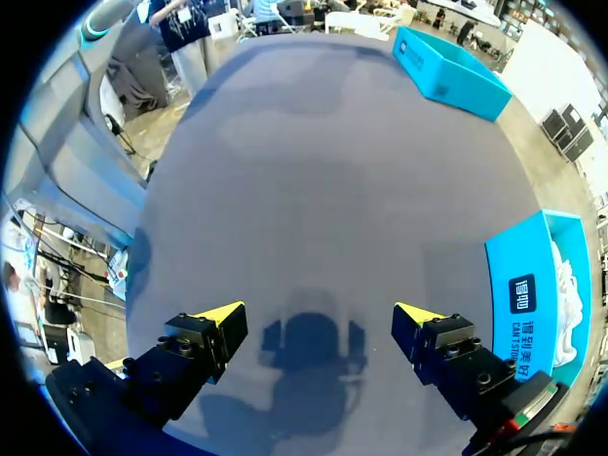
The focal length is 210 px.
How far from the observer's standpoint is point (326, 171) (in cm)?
31.5

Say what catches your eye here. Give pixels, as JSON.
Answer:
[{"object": "blue wall", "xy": [536, 294]}]

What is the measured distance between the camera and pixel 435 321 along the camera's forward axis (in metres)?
0.072

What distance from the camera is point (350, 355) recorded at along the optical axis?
21.8 centimetres

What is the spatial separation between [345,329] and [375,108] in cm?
42.9

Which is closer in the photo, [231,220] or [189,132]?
[231,220]

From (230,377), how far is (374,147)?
43.1cm

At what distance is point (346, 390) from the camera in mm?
200

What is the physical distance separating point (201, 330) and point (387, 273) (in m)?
0.242

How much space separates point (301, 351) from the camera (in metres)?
0.224

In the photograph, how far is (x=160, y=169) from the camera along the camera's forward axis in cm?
34.6

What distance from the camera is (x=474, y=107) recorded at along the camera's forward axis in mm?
366

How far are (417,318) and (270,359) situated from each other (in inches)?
8.30

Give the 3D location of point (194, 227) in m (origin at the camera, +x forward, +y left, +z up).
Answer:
(0.293, 0.174, 0.001)

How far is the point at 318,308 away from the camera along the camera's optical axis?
24.3 cm

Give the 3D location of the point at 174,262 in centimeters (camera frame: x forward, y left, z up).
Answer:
(27.3, 20.4, -5.3)

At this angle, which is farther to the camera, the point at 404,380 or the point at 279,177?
the point at 279,177

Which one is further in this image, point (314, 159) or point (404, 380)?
point (314, 159)
